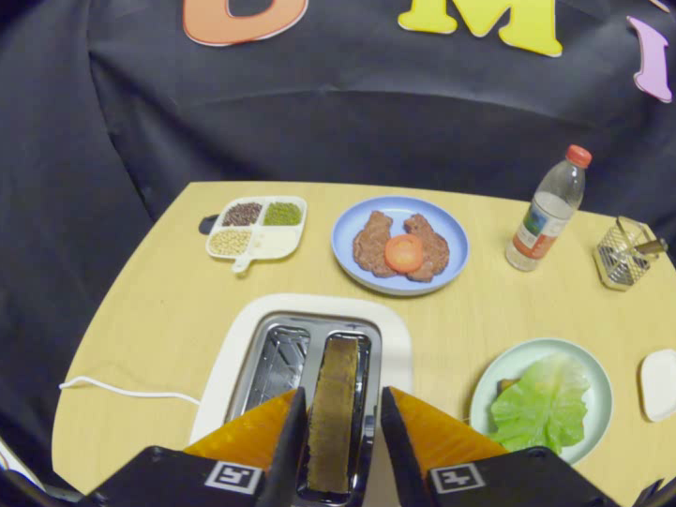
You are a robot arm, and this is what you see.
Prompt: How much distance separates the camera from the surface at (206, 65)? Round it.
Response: 0.48 m

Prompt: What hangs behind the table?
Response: A dark cloth or sheet

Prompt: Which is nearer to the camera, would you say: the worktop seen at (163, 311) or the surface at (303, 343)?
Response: the surface at (303, 343)

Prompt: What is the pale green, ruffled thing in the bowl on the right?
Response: A lettuce leaf

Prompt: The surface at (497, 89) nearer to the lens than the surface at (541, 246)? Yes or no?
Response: no

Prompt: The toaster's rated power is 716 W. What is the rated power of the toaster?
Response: The toaster is rated at 716 W.

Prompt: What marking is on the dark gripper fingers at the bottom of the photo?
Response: Each finger has a black and white square marker on it.

